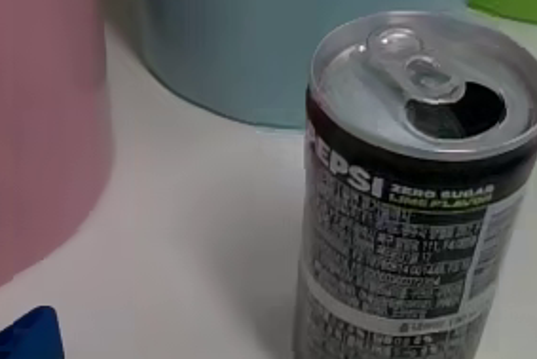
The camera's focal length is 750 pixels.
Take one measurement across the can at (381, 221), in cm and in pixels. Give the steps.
True size ~ 4.8 cm
Edge pixels: (303, 217), (513, 229)
Size in the image = sqrt((513 - 303)**2 + (229 - 217)**2) = 210 px
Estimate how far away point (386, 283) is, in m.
0.166
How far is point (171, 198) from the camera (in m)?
0.273
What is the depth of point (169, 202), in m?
0.272
